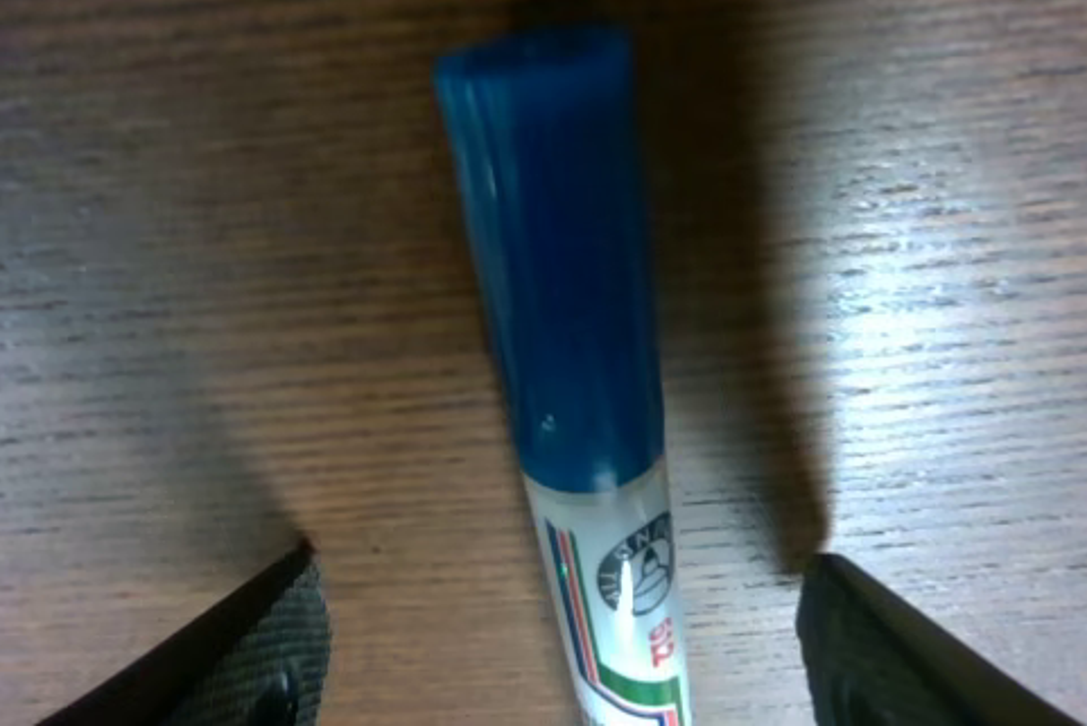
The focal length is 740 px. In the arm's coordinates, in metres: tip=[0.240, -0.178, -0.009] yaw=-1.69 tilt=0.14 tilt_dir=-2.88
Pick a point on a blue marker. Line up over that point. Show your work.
Blue marker: pixel (536, 89)
Going straight down, the gripper lands at: (565, 585)
Gap right in the image: about -0.003 m
Gap up in the image: about 0.065 m
Image right, in the arm's axes = (cos(yaw), sin(yaw)) = (cos(-1.69), sin(-1.69)) = (-0.119, -0.993)
Image up, in the arm's axes = (-sin(yaw), cos(yaw)) = (0.993, -0.119)
Move = gap right * image right + gap up * image up = -0.003 * (-0.119, -0.993) + 0.065 * (0.993, -0.119) = (0.065, -0.005) m
Goal = tip + move = (0.240, -0.178) + (0.065, -0.005) = (0.305, -0.183) m
Length of the move = sqrt(0.065^2 + (-0.005)^2) = 0.065 m
Already lined up (within 0.02 m)? 0.065 >= 0.02, so no
